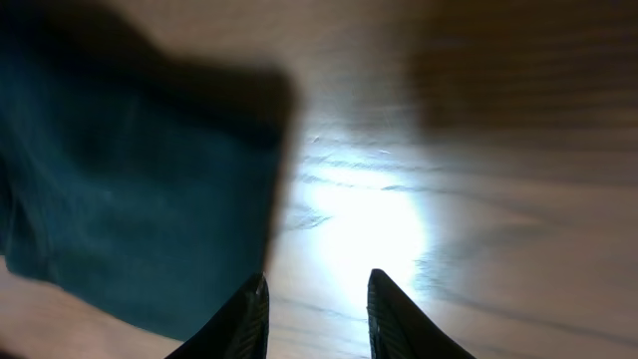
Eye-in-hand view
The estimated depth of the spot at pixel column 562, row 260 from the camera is 128 mm.
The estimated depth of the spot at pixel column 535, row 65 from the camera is 105 mm.
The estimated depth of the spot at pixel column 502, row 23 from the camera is 103 mm.
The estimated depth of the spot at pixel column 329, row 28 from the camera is 119 mm.
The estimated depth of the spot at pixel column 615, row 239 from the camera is 119 mm.
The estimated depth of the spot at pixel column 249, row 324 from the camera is 71 mm.
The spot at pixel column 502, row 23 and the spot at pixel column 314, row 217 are 105 mm apart.
